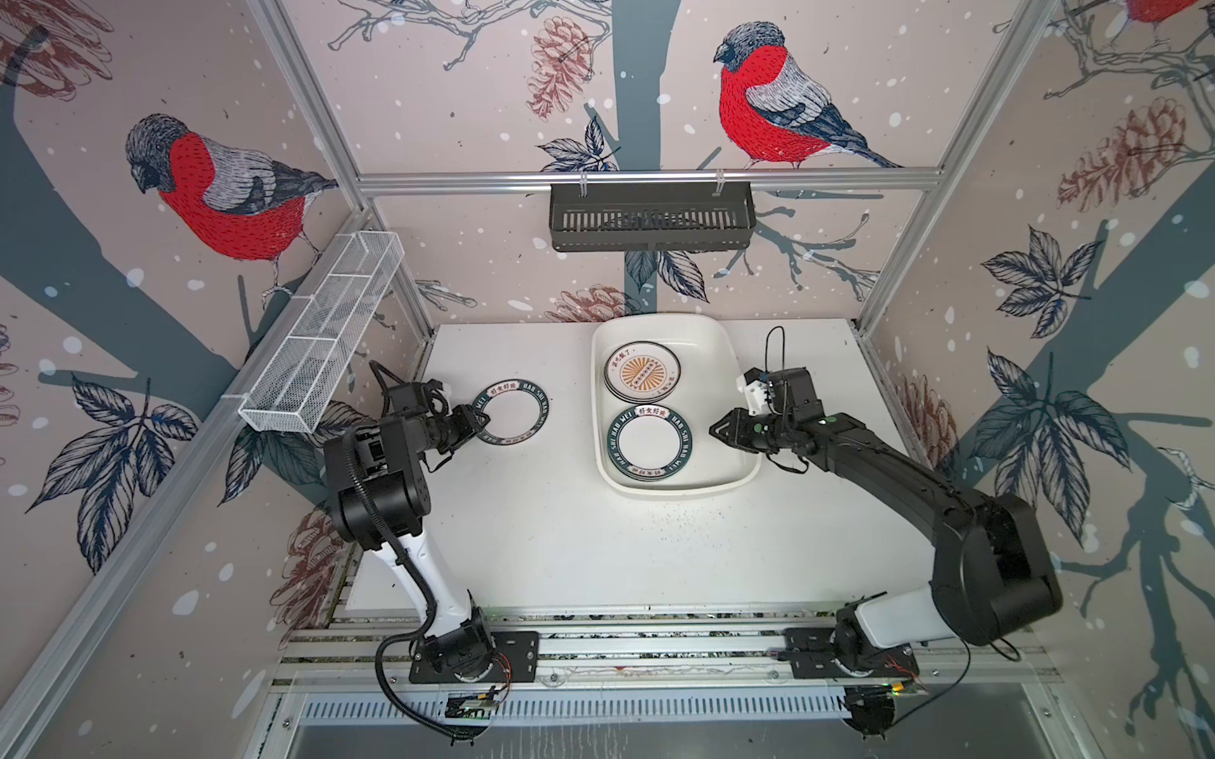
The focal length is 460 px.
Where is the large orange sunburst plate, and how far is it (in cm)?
(638, 371), 110.8 cm
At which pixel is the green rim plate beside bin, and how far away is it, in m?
(651, 442), 0.988 m
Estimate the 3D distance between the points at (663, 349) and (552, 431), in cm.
34.1
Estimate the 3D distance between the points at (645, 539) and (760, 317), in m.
0.69
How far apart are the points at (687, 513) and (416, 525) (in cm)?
52.8
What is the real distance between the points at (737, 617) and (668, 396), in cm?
45.5
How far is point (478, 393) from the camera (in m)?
1.09
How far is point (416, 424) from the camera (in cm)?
72.6
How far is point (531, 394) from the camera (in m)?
1.09
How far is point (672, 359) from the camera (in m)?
1.12
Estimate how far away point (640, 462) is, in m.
0.95
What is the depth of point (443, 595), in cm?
60.9
